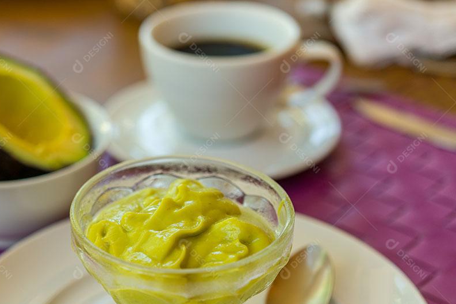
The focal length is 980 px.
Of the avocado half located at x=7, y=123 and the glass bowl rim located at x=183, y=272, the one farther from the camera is the avocado half.
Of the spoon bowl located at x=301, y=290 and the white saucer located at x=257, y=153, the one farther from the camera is the white saucer.
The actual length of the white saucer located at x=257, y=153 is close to 14 centimetres.
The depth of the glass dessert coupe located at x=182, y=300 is 40 centimetres.
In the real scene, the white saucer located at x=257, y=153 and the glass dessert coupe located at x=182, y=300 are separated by 20 centimetres, point to point.
